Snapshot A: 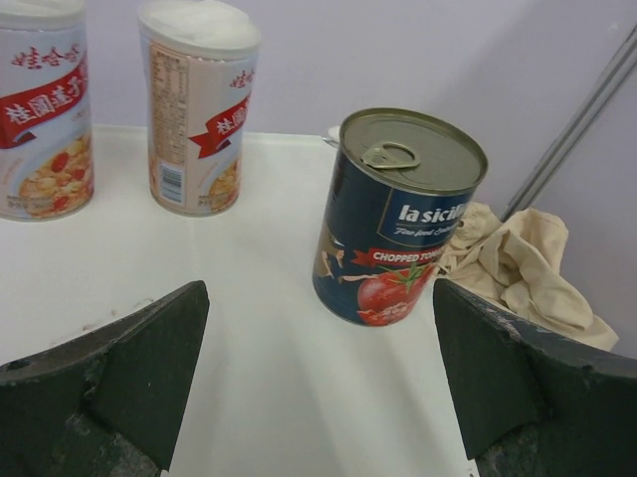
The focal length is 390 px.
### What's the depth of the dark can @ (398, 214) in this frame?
18 centimeters.

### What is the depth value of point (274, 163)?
34 centimeters.

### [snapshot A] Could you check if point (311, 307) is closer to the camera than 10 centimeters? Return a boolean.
False

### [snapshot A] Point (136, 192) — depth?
28 centimeters.

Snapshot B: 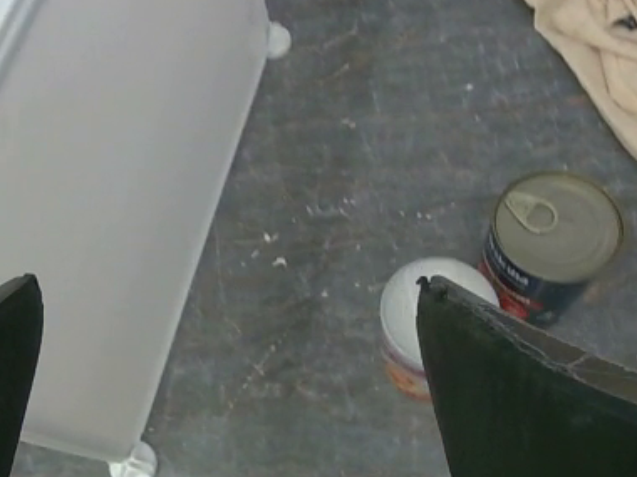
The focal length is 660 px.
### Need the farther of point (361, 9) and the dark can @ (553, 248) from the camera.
Point (361, 9).

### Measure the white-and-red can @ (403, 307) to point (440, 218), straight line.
17 centimeters.

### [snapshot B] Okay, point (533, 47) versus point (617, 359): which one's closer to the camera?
Point (617, 359).

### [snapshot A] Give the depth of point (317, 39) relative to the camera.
46 centimeters.

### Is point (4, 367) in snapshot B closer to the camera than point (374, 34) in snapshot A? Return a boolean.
True

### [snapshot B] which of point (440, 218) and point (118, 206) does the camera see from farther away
Point (440, 218).

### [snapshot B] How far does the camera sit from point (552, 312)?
46 centimeters.

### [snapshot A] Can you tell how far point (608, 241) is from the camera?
73 centimeters.

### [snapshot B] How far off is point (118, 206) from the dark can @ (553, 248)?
26 centimeters.

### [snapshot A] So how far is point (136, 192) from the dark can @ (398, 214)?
20 centimeters.

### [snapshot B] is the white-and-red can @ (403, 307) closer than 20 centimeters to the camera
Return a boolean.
False

